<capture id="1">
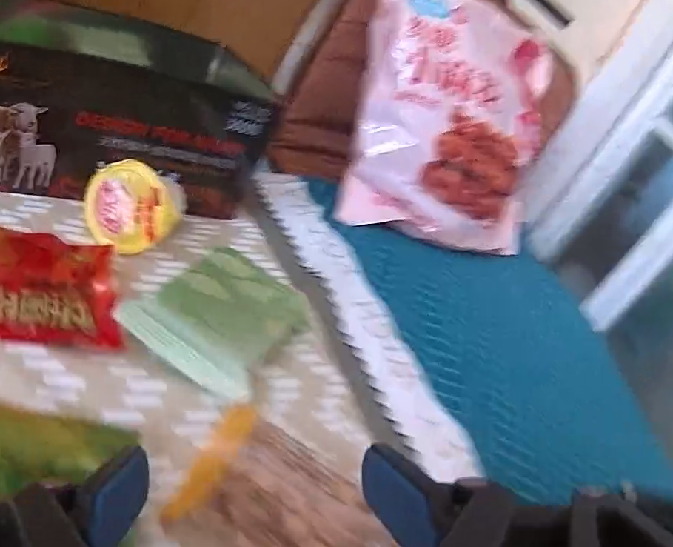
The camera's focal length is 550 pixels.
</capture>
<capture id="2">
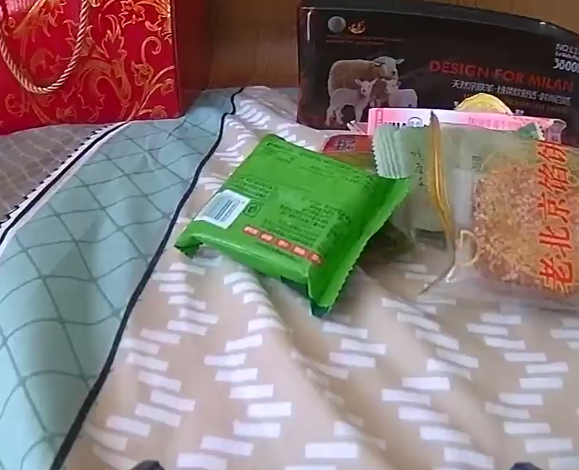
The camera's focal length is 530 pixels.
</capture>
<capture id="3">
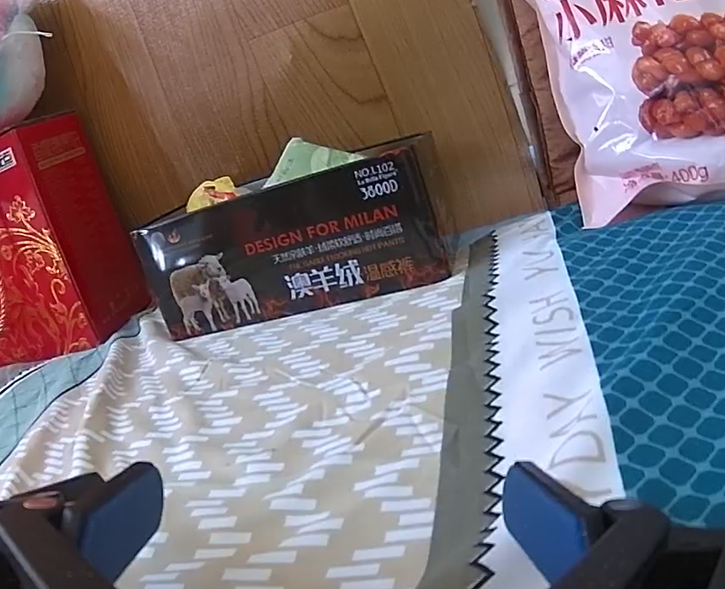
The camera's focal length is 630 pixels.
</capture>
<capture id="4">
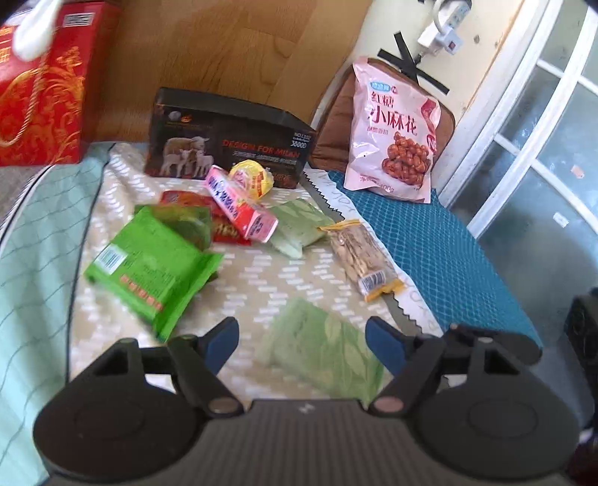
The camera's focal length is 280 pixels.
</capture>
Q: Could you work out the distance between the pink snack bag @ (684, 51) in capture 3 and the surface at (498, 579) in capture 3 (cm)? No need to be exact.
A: 32 centimeters
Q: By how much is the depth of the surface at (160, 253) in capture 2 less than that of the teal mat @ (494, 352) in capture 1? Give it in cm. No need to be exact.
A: 14 centimeters
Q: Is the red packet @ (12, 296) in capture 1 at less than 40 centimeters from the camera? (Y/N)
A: Y
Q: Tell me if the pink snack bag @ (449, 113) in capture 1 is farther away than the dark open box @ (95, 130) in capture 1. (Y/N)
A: Y
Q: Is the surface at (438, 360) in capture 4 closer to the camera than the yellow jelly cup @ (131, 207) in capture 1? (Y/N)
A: Y
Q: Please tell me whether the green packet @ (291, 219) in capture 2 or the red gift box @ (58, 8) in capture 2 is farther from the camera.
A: the red gift box
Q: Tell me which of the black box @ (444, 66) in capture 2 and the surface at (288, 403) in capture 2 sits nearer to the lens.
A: the surface at (288, 403) in capture 2
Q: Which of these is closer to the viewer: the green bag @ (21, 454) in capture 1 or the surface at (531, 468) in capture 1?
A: the green bag @ (21, 454) in capture 1
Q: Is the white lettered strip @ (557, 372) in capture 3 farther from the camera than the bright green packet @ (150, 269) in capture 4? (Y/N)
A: Y
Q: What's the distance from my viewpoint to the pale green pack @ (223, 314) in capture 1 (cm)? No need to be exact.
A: 24 centimeters
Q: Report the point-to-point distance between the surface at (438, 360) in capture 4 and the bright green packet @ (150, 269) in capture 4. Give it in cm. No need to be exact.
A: 16 centimeters
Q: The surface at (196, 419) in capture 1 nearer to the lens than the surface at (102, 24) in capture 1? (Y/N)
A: Y
